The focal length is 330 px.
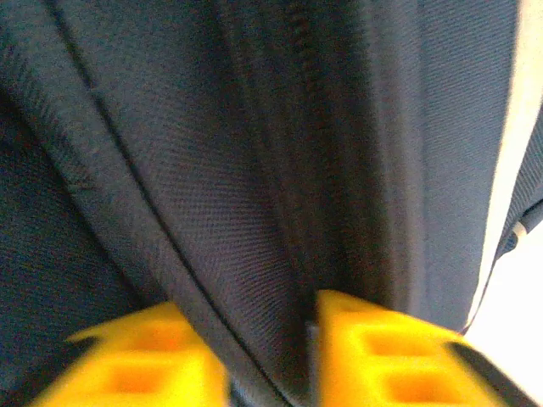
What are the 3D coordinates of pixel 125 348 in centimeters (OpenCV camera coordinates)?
(-2.7, 2.8, 6.3)

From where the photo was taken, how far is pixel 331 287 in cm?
9.3

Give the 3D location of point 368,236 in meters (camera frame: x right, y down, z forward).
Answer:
(0.023, 0.008, 0.078)

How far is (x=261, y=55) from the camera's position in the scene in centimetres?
6.1

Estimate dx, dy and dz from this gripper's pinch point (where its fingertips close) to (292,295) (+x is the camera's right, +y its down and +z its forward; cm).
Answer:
(0.5, -0.5, -0.6)

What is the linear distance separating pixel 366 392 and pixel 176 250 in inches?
1.58

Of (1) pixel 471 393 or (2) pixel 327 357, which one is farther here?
(2) pixel 327 357

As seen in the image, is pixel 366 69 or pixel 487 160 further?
pixel 487 160

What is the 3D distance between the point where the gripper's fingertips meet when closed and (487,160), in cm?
7.6

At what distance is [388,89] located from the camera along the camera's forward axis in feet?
0.206

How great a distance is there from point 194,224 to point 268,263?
0.025m

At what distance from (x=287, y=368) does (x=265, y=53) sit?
0.075 meters

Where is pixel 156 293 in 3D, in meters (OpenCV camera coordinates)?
(-0.029, 0.023, 0.084)

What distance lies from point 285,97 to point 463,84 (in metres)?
0.046

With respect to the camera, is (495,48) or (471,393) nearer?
(471,393)

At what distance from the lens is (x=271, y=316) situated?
81mm

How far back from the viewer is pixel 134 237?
0.060 m

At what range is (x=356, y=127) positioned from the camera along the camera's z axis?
66 millimetres

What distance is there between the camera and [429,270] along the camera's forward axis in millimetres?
93

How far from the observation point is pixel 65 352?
0.199ft

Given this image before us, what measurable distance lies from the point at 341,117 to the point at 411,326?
47 mm

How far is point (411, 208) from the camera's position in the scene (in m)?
0.076

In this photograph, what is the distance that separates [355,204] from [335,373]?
0.036m

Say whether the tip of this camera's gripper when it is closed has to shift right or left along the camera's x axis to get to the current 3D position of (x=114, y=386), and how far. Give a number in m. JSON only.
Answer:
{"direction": "left", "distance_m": 0.028}
